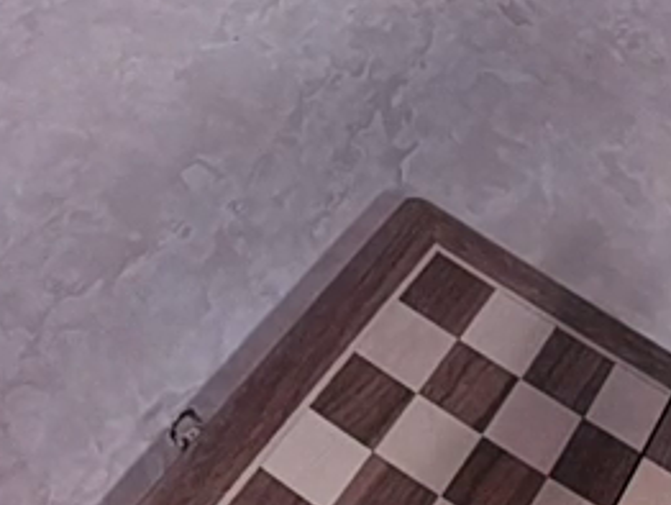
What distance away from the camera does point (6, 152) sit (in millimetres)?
427

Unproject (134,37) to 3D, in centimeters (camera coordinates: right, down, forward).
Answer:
(-11.1, -11.4, 47.6)

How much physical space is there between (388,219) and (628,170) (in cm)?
14.8

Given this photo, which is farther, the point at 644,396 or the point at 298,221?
the point at 298,221

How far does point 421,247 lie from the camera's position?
38.9 cm

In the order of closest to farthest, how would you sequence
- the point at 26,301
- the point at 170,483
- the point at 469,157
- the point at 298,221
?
1. the point at 170,483
2. the point at 26,301
3. the point at 298,221
4. the point at 469,157

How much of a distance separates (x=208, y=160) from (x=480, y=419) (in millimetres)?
184

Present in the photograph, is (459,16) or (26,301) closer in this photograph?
(26,301)

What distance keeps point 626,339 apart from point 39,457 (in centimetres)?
24.8

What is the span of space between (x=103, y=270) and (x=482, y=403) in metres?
0.175

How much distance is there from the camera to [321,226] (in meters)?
0.421

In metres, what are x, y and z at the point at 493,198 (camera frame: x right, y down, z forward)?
(0.077, -0.026, 0.439)

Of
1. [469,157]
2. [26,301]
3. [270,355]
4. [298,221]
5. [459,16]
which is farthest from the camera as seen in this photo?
[459,16]

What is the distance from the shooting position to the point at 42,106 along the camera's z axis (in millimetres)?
444

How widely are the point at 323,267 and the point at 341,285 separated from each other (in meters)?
0.035

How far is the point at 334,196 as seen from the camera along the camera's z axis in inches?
16.96

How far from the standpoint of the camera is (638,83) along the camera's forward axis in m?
0.497

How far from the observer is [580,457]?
0.338 metres

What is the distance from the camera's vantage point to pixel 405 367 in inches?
14.02

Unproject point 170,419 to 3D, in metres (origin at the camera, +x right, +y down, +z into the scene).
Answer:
(-0.068, 0.067, 0.361)

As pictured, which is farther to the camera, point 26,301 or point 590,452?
point 26,301

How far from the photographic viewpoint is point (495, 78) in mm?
488

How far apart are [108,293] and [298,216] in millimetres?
95
